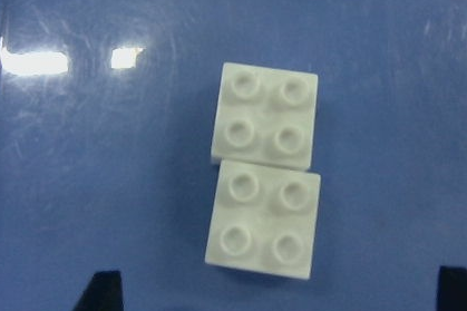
Input: Find the true width of the block at (262, 229). I need it in cm. A rough figure will do.
Output: around 3 cm
Input: At what distance from the camera does the block at (262, 229) appear, in cm? A rough figure will do.
Output: around 16 cm
